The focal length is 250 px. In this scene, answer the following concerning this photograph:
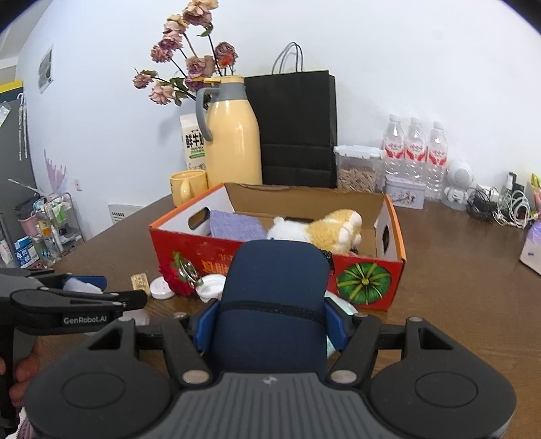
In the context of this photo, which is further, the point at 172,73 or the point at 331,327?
the point at 172,73

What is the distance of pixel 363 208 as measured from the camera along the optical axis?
44.2 cm

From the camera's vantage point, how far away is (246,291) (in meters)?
0.123

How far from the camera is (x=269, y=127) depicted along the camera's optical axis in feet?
2.081

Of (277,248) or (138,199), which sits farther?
(138,199)

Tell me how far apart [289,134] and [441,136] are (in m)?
0.423

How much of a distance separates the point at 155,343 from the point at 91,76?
1.566 meters

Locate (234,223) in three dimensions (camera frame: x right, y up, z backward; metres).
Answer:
(-0.067, 0.038, -0.453)

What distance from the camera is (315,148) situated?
0.606 m

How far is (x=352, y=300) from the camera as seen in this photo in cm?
27.4

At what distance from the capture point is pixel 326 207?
1.533ft

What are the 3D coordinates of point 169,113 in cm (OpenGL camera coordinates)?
(-39.8, 51.4, -83.6)

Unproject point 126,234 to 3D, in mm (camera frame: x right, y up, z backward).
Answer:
(-320, 22, -491)

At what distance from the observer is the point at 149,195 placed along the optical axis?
3.526 ft

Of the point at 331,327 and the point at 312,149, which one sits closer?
the point at 331,327

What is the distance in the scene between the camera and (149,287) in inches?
12.19

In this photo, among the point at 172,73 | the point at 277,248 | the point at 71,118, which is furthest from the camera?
the point at 71,118

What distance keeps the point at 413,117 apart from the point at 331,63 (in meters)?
0.277

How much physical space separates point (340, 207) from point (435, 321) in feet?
0.908

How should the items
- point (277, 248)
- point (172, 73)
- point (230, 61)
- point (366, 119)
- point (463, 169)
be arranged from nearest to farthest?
1. point (277, 248)
2. point (230, 61)
3. point (463, 169)
4. point (366, 119)
5. point (172, 73)

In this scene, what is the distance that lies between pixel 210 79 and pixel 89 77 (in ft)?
3.684

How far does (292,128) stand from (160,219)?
43.1 cm

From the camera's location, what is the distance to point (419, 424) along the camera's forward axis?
35mm
